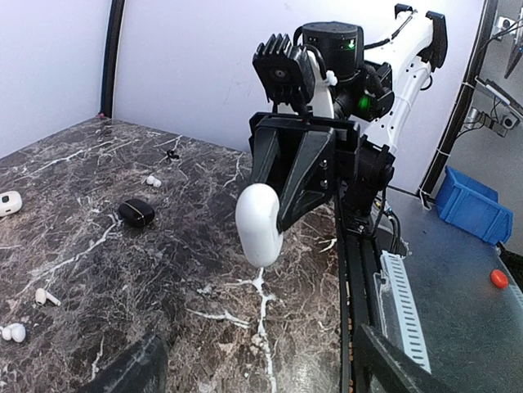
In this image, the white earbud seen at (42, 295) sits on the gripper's left.
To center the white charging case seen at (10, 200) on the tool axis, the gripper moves 37.4 centimeters to the left and 4.3 centimeters down.
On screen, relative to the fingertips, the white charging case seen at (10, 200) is higher.
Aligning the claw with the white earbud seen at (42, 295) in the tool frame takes 23.1 centimeters to the left and 10.1 centimeters down.
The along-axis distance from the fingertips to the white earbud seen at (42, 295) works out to 10.3 centimeters.
